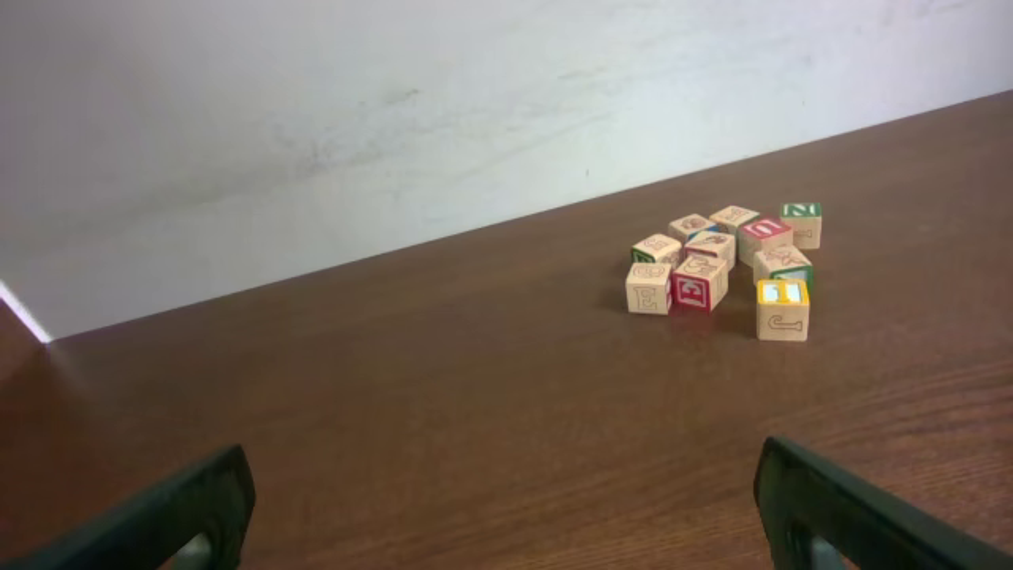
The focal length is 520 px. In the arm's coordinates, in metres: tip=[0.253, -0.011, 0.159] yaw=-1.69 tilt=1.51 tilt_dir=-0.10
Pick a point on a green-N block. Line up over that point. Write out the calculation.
Green-N block: at (803, 222)
Going straight down, the gripper lands: below the picture
Gap right in the picture ≈ 0.218 m
Gap up in the picture ≈ 0.327 m
Picture right, in the arm's axes = (cos(yaw), sin(yaw)) = (cos(-1.69), sin(-1.69)) = (-0.119, -0.993)
Picture up, in the arm's axes = (-sin(yaw), cos(yaw)) = (0.993, -0.119)
Move = gap right * picture right + gap up * picture up = 0.218 * (-0.119, -0.993) + 0.327 * (0.993, -0.119) = (0.299, -0.255) m
New position = tip + move = (0.253, -0.011) + (0.299, -0.255) = (0.552, -0.266) m
Length of the move = sqrt(0.299^2 + (-0.255)^2) = 0.393 m
Lined up to begin with (within 0.02 m)? 0.393 >= 0.02, so no
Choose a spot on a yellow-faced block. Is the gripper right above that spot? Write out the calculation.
Yellow-faced block: at (782, 309)
Going straight down, the gripper lands: below the picture
Gap right in the picture ≈ 0.153 m
Gap up in the picture ≈ 0.219 m
Picture right, in the arm's axes = (cos(yaw), sin(yaw)) = (cos(-1.69), sin(-1.69)) = (-0.119, -0.993)
Picture up, in the arm's axes = (-sin(yaw), cos(yaw)) = (0.993, -0.119)
Move = gap right * picture right + gap up * picture up = 0.153 * (-0.119, -0.993) + 0.219 * (0.993, -0.119) = (0.199, -0.178) m
New position = tip + move = (0.253, -0.011) + (0.199, -0.178) = (0.452, -0.189) m
Length of the move = sqrt(0.199^2 + (-0.178)^2) = 0.267 m
Lined up (within 0.02 m)? 0.267 >= 0.02, so no
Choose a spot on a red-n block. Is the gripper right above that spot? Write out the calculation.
Red-n block: at (766, 235)
Going straight down, the gripper lands: below the picture
Gap right in the picture ≈ 0.180 m
Gap up in the picture ≈ 0.310 m
Picture right, in the arm's axes = (cos(yaw), sin(yaw)) = (cos(-1.69), sin(-1.69)) = (-0.119, -0.993)
Picture up, in the arm's axes = (-sin(yaw), cos(yaw)) = (0.993, -0.119)
Move = gap right * picture right + gap up * picture up = 0.180 * (-0.119, -0.993) + 0.310 * (0.993, -0.119) = (0.286, -0.216) m
New position = tip + move = (0.253, -0.011) + (0.286, -0.216) = (0.539, -0.227) m
Length of the move = sqrt(0.286^2 + (-0.216)^2) = 0.358 m
Lined up (within 0.02 m)? 0.358 >= 0.02, so no
